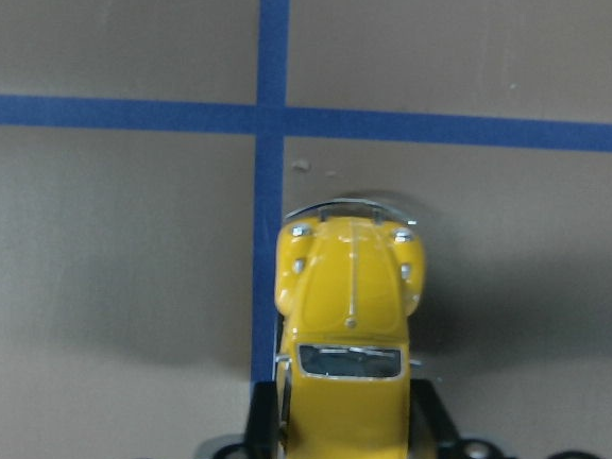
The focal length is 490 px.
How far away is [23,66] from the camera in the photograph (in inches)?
6.58

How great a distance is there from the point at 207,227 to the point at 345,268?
5.5 centimetres

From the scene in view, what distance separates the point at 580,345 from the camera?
0.612 feet

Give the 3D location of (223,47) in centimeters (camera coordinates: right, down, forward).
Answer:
(-2.8, -6.2, 17.0)

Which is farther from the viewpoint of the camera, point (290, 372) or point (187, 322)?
point (187, 322)

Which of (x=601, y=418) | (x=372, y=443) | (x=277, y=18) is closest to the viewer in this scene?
(x=372, y=443)

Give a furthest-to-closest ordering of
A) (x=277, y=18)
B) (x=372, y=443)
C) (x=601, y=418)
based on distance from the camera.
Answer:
(x=601, y=418) > (x=277, y=18) > (x=372, y=443)

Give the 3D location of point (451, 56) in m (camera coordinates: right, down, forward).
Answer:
(0.051, -0.060, 0.173)

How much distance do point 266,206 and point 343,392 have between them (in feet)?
0.23

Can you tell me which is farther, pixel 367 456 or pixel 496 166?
pixel 496 166

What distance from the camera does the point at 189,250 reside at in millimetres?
176

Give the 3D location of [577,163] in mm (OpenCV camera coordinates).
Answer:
(98, -24, 179)

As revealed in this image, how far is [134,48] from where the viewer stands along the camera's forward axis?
0.17 metres

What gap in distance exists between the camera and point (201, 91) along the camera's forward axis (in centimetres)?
17.1

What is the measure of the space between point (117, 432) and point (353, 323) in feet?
0.34

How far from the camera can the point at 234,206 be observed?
0.17 metres

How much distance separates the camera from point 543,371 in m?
0.19

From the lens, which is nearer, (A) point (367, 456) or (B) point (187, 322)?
(A) point (367, 456)

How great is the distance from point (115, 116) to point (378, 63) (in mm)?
93

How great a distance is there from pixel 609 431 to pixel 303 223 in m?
0.15

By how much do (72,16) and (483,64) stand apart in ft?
0.47

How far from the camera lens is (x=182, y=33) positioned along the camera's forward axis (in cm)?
16.9

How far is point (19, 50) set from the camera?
0.547ft
